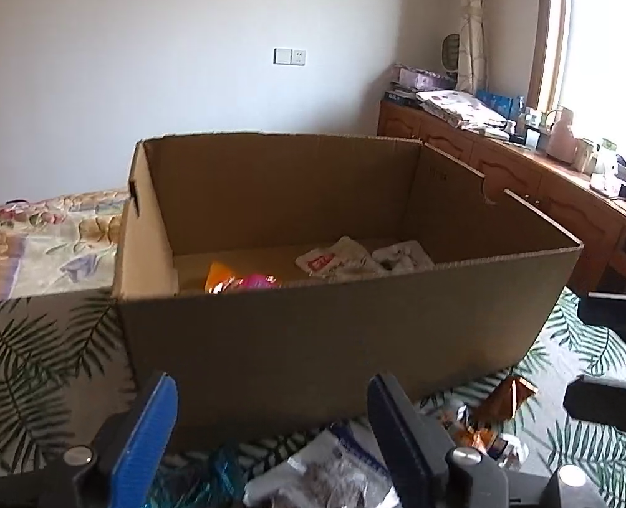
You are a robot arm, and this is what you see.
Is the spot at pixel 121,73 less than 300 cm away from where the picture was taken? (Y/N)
Y.
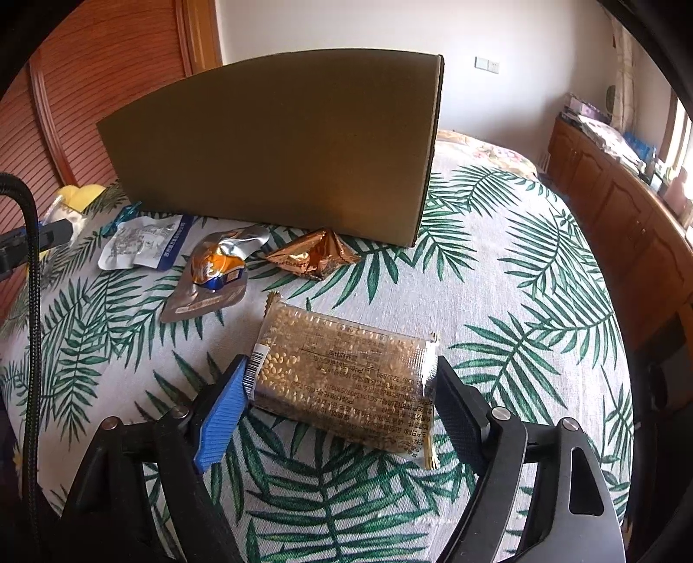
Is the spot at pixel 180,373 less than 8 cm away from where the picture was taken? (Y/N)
N.
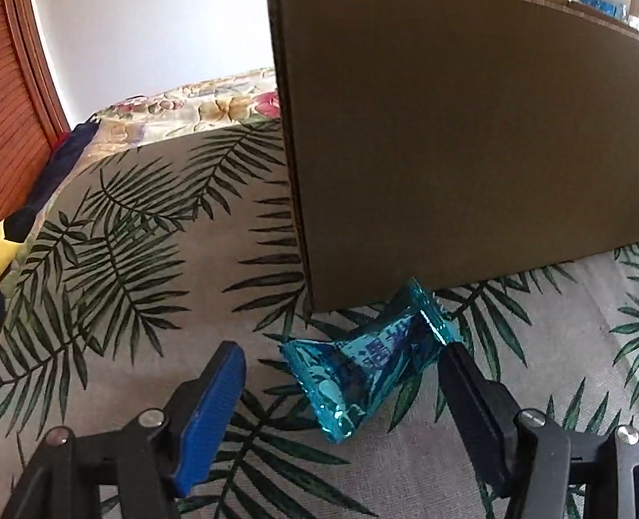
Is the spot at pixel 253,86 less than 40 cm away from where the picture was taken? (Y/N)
N.
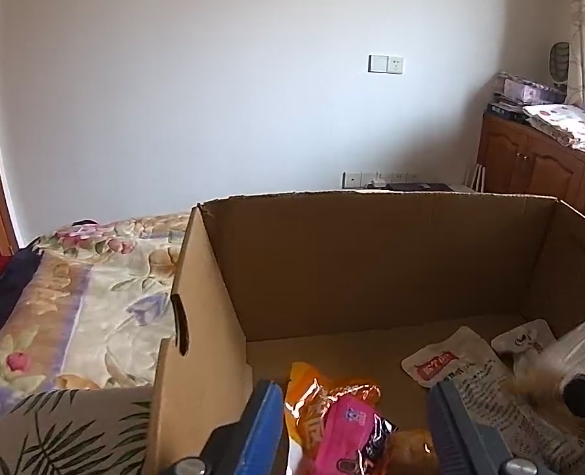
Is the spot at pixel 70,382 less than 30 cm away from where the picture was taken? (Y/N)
N.
